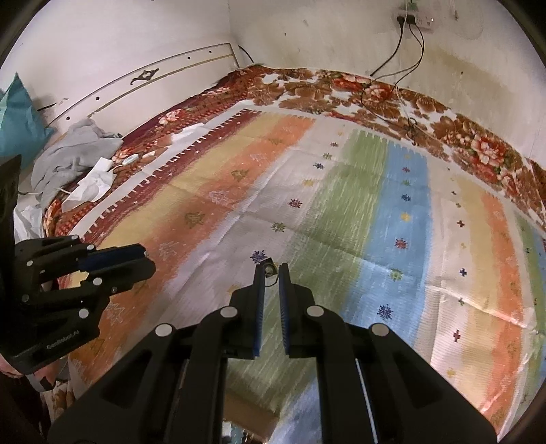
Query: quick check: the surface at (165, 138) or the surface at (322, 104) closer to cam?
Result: surface at (165, 138)
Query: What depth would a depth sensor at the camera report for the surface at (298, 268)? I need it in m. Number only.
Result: 0.281
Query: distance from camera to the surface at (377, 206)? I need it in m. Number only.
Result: 0.344
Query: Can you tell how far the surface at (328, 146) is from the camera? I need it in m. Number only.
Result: 0.477
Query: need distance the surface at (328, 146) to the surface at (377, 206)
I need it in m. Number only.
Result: 0.211
